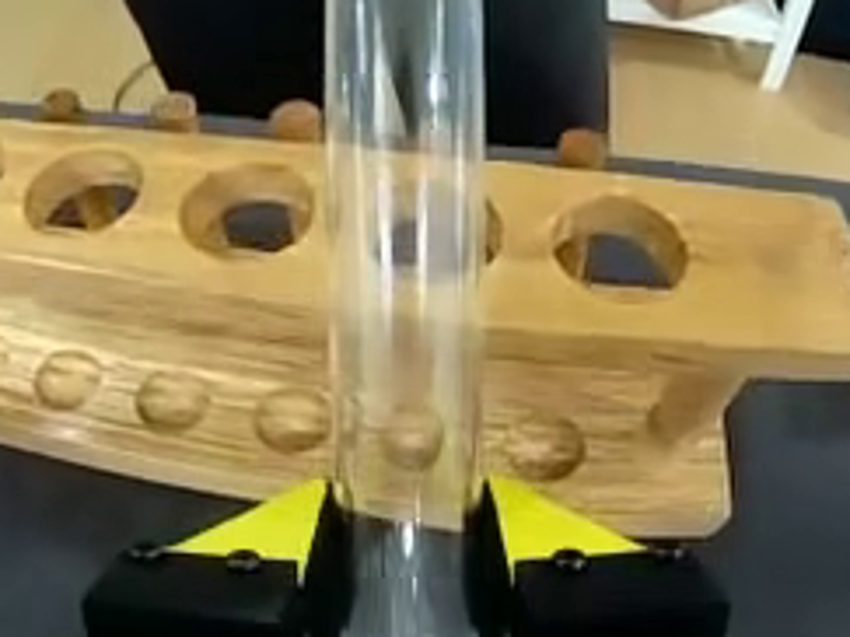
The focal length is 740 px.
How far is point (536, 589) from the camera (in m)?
0.075
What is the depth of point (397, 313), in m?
0.094
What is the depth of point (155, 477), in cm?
16.0
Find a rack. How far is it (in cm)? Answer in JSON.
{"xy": [746, 22], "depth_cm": 139.7}
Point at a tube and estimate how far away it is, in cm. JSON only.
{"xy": [404, 50], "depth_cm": 9.6}
